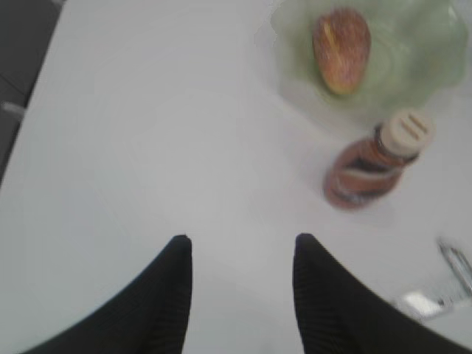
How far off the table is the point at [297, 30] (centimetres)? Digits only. 3.0
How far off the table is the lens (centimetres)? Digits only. 38.9
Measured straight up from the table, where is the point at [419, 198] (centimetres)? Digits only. 0.0
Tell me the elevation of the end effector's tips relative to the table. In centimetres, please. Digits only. 26.5
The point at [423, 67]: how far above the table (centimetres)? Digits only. 1.8
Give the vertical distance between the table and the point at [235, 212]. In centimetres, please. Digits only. 0.0
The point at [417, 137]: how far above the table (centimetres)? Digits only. 16.1
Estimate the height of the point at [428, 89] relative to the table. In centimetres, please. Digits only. 2.8
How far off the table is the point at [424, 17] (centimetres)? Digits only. 2.9
